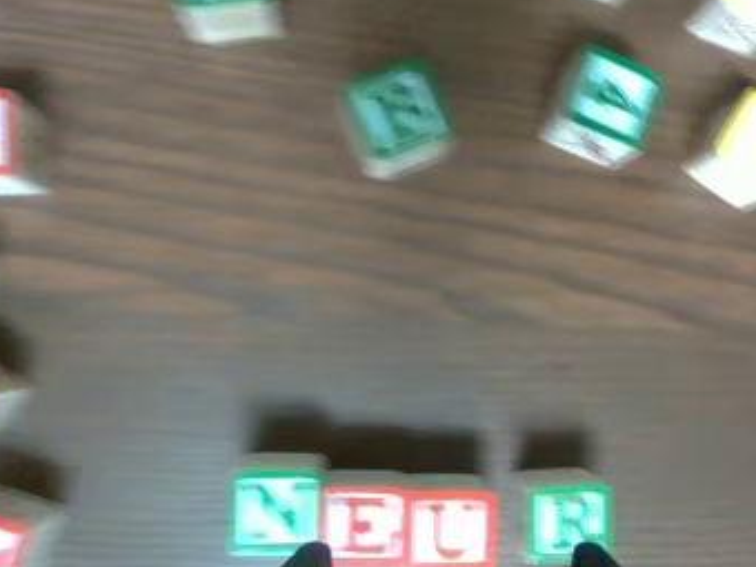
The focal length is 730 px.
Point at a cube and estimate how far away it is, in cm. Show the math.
Location: (608, 92)
Endpoints: (584, 156), (625, 58)
Span in the image = √((625 − 584)² + (156 − 58)²) = 106 px
Physical span ≈ 3.8 cm
Distance = focal length × physical span / span in the image = 730 × 3.8 / 106 = 26.2 cm
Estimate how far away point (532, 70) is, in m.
0.290
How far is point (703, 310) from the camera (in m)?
0.299
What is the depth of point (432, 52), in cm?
28.5
